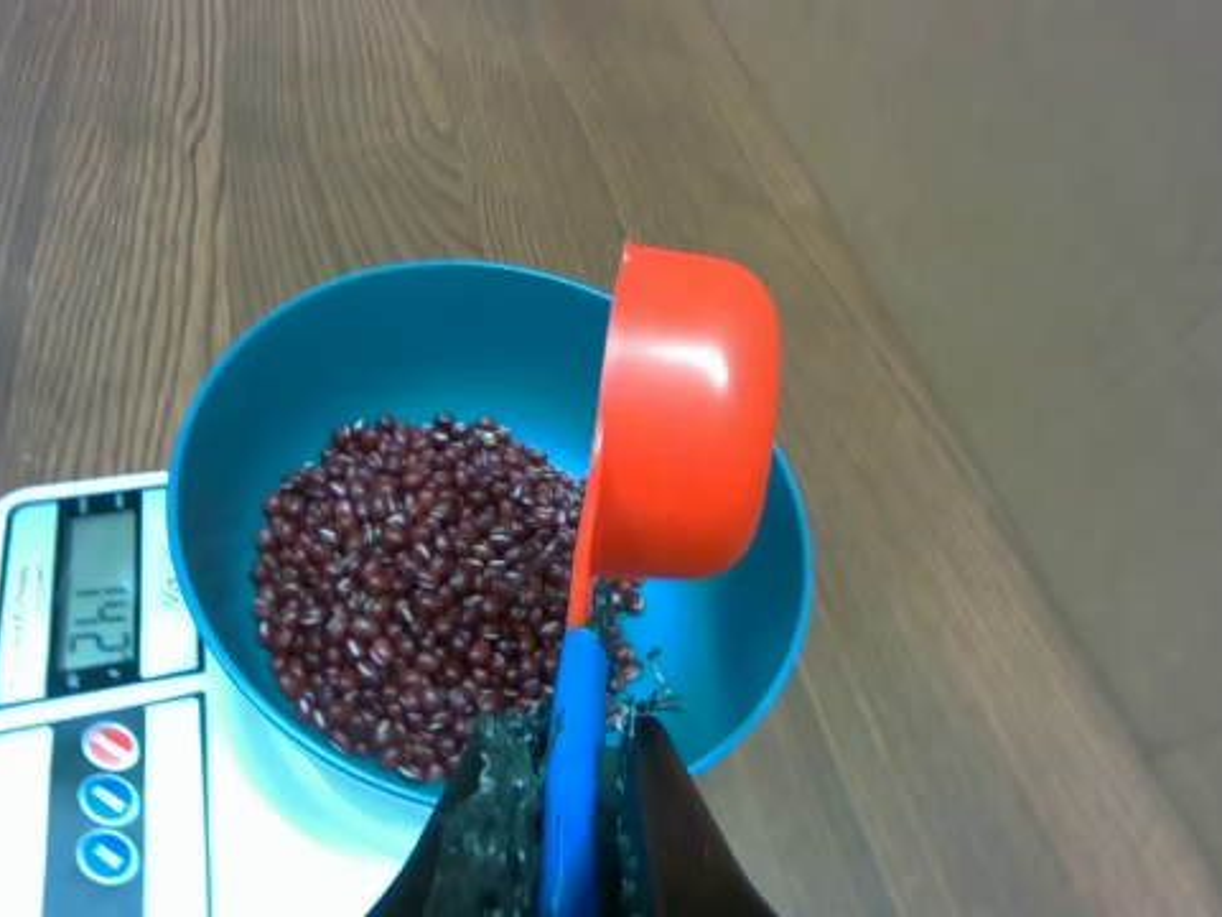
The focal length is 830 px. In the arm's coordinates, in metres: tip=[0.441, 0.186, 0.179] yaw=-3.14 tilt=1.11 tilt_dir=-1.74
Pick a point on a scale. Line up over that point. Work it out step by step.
Scale: at (138, 803)
Spot straight below the gripper: (597, 758)
Offset right in the picture ≈ -0.070 m
Offset up in the picture ≈ 0.028 m, ignoring height (the point only appears below the landing spot because of the viewpoint)
Picture right, in the arm's axes = (cos(yaw), sin(yaw)) = (cos(-3.14), sin(-3.14)) = (-1.000, -0.002)
Picture up, in the arm's axes = (-sin(yaw), cos(yaw)) = (0.002, -1.000)
Move = offset right × picture right + offset up × picture up = -0.070 × (-1.000, -0.002) + 0.028 × (0.002, -1.000) = (0.070, -0.028) m
Goal = tip + move = (0.441, 0.186) + (0.070, -0.028) = (0.511, 0.158) m
Distance to move = √(0.070² + (-0.028)²) = 0.075 m
Lined up already (within 0.02 m)? 0.075 ≥ 0.02, so no
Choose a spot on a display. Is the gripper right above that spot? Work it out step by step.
Display: at (100, 587)
Spot straight below the gripper: (597, 758)
Offset right in the picture ≈ -0.101 m
Offset up in the picture ≈ 0.090 m
Picture right, in the arm's axes = (cos(yaw), sin(yaw)) = (cos(-3.14), sin(-3.14)) = (-1.000, -0.002)
Picture up, in the arm's axes = (-sin(yaw), cos(yaw)) = (0.002, -1.000)
Move = offset right × picture right + offset up × picture up = -0.101 × (-1.000, -0.002) + 0.090 × (0.002, -1.000) = (0.101, -0.090) m
Goal = tip + move = (0.441, 0.186) + (0.101, -0.090) = (0.542, 0.096) m
Distance to move = √(0.101² + (-0.090)²) = 0.135 m
Lined up (within 0.02 m)? 0.135 ≥ 0.02, so no
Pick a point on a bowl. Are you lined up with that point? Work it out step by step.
Bowl: at (421, 340)
Spot straight below the gripper: (597, 758)
Offset right in the picture ≈ -0.024 m
Offset up in the picture ≈ 0.164 m
Picture right, in the arm's axes = (cos(yaw), sin(yaw)) = (cos(-3.14), sin(-3.14)) = (-1.000, -0.002)
Picture up, in the arm's axes = (-sin(yaw), cos(yaw)) = (0.002, -1.000)
Move = offset right × picture right + offset up × picture up = -0.024 × (-1.000, -0.002) + 0.164 × (0.002, -1.000) = (0.024, -0.164) m
Goal = tip + move = (0.441, 0.186) + (0.024, -0.164) = (0.465, 0.022) m
Distance to move = √(0.024² + (-0.164)²) = 0.166 m
Lined up (within 0.02 m)? 0.166 ≥ 0.02, so no
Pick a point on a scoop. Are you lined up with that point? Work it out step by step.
Scoop: at (711, 396)
Spot straight below the gripper: (597, 758)
Offset right in the picture ≈ 0.011 m
Offset up in the picture ≈ 0.045 m
Picture right, in the arm's axes = (cos(yaw), sin(yaw)) = (cos(-3.14), sin(-3.14)) = (-1.000, -0.002)
Picture up, in the arm's axes = (-sin(yaw), cos(yaw)) = (0.002, -1.000)
Move = offset right × picture right + offset up × picture up = 0.011 × (-1.000, -0.002) + 0.045 × (0.002, -1.000) = (-0.011, -0.045) m
Goal = tip + move = (0.441, 0.186) + (-0.011, -0.045) = (0.430, 0.141) m
Distance to move = √((-0.011)² + (-0.045)²) = 0.046 m
Lined up (within 0.02 m)? 0.046 ≥ 0.02, so no
